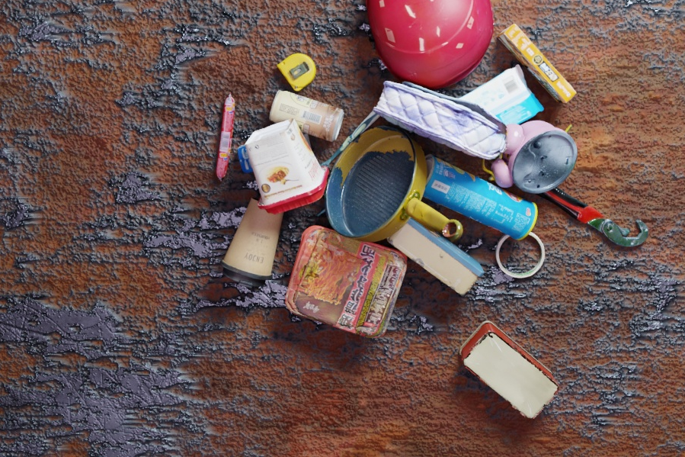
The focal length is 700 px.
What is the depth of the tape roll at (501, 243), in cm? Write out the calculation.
Edge pixels: (494, 255), (545, 255)
Real size parallel to the image plane ≈ 8.9 cm
Size in the image = 545 − 494 = 51 px
Depth = focal length × real size ÷ size in the image = 700 × 8.9 ÷ 51 = 122.2 cm
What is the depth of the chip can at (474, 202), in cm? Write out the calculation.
Edge pixels: (428, 176), (534, 225)
Real size parallel to the image plane ≈ 19.5 cm
Size in the image = √((534 − 428)² + (225 − 176)²) = 117 px
Depth = focal length × real size ÷ size in the image = 700 × 19.5 ÷ 117 = 116.7 cm
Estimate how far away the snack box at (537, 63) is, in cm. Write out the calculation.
Edge pixels: (505, 29), (570, 99)
Real size parallel to the image plane ≈ 15.8 cm
Size in the image = √((570 − 505)² + (99 − 29)²) = 96 px
Depth = focal length × real size ÷ size in the image = 700 × 15.8 ÷ 96 = 115.2 cm
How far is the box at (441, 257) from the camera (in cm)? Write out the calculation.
Edge pixels: (399, 229), (474, 283)
Real size parallel to the image plane ≈ 16.0 cm
Size in the image = √((474 − 399)² + (283 − 229)²) = 92 px
Depth = focal length × real size ÷ size in the image = 700 × 16.0 ÷ 92 = 121.7 cm
